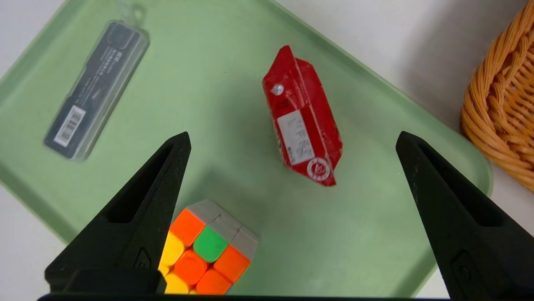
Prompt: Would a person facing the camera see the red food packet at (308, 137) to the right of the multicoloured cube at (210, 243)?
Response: No.

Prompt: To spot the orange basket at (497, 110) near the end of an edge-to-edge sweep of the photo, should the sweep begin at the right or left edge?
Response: Left.

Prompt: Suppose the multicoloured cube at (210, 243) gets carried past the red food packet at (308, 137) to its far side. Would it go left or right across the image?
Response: Right.

